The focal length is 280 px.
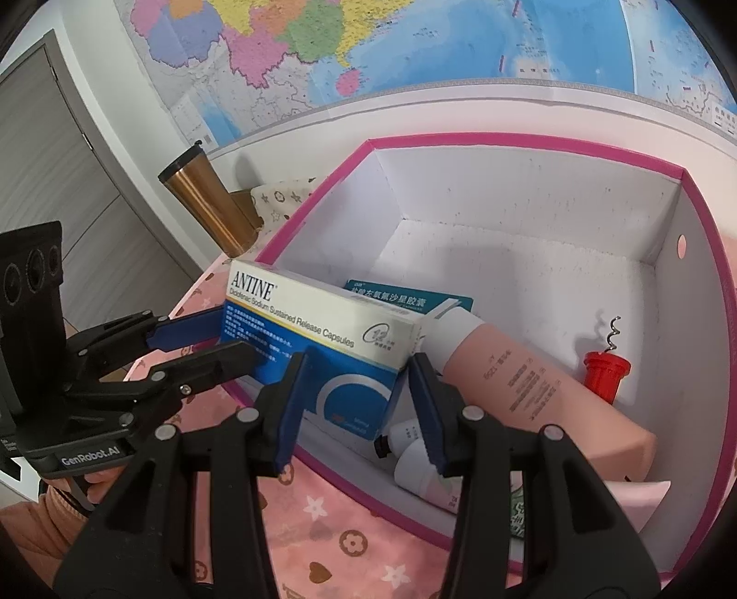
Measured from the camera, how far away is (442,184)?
0.789ft

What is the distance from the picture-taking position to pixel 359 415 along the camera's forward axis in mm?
117

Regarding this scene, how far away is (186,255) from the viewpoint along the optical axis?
3.911 ft

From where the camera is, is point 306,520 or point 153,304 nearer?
point 306,520

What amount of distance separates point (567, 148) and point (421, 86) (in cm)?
13.8

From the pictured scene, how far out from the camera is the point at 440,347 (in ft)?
0.525

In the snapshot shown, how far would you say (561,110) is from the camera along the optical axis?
146mm

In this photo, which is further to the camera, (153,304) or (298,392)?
(153,304)

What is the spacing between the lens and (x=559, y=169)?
0.158 meters

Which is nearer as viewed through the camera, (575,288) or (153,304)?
(575,288)

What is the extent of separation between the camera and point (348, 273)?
0.851ft

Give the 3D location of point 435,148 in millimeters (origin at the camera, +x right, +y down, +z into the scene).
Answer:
(65, -120, 212)

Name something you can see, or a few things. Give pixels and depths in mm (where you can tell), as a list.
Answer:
- long pink tube (529, 382): 122 mm
- teal box (406, 300)
- red corkscrew (605, 373)
- small white bottle (414, 466): 125 mm

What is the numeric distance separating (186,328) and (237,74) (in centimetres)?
35.6

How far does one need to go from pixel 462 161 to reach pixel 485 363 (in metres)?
0.163

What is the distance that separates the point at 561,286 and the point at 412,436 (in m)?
0.164

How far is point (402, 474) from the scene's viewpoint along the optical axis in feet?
0.415

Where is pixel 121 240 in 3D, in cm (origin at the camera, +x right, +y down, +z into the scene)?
(-105.2, -22.6, 92.0)
